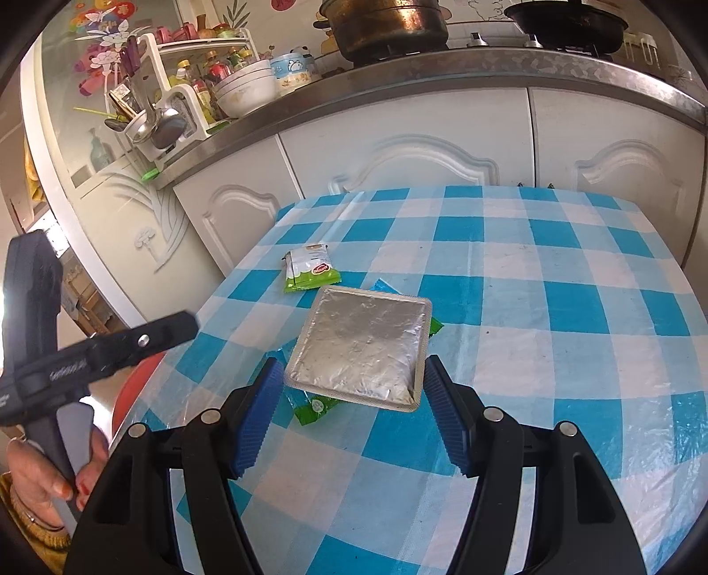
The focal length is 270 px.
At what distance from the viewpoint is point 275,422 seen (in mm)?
176

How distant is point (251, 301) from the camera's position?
0.967 feet

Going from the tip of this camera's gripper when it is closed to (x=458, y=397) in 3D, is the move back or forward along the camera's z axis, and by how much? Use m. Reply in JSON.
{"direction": "back", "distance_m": 0.044}

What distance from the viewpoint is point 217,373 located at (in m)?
0.226

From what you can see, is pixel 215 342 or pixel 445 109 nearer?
pixel 215 342

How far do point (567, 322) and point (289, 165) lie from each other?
1.593 ft

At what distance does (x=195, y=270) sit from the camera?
0.775 metres

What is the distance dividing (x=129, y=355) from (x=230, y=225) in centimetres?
58.8

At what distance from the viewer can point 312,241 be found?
1.185 feet

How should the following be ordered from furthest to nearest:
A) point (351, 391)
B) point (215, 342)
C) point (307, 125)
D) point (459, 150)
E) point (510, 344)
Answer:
1. point (307, 125)
2. point (459, 150)
3. point (215, 342)
4. point (510, 344)
5. point (351, 391)

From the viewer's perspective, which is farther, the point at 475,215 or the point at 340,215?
the point at 340,215

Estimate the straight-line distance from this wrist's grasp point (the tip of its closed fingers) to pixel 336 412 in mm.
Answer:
63

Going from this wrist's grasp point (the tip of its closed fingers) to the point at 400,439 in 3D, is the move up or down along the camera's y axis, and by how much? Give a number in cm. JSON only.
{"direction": "down", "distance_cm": 5.3}

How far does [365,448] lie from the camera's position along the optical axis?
0.148 m

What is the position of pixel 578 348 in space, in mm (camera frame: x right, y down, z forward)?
(161, 40, 146)

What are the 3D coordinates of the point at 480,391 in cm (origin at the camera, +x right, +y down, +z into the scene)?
(8.0, 6.3, 15.3)

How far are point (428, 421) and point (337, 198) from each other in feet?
1.292

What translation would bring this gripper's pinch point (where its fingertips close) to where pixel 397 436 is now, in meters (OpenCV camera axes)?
(0.024, 0.051, 0.020)

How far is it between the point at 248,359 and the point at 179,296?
672 millimetres

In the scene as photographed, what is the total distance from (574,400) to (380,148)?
0.409 meters

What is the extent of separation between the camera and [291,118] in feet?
1.229

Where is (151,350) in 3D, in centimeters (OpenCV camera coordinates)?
(-11.3, 3.2, 11.7)

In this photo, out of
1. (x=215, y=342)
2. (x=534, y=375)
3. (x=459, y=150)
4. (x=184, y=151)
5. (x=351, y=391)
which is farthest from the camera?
(x=184, y=151)

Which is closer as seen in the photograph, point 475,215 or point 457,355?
point 457,355

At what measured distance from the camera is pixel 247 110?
41.1 centimetres

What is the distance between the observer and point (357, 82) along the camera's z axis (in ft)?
0.968

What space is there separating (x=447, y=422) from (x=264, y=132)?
508 mm
